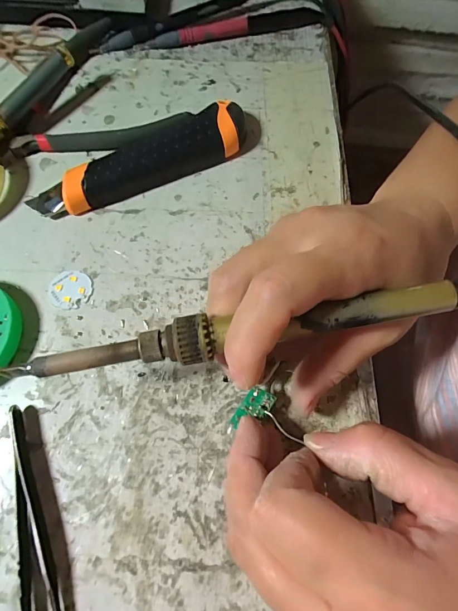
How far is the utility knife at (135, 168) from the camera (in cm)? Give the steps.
Edge pixels: (36, 211), (245, 118)
Physical size across the line of sight ≈ 15.1 cm
Size in the image = √((245 − 36)² + (211 − 118)²) = 229 px
Focal length ≈ 340 px
Distance from the camera = focal length × physical size ÷ size in the image = 340 × 15.1 ÷ 229 = 22.4 cm
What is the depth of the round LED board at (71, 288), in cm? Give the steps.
Edge pixels: (48, 290), (93, 290)
Physical size across the line of sight ≈ 2.6 cm
Size in the image = 93 − 48 = 45 px
Distance from the camera = focal length × physical size ÷ size in the image = 340 × 2.6 ÷ 45 = 19.6 cm
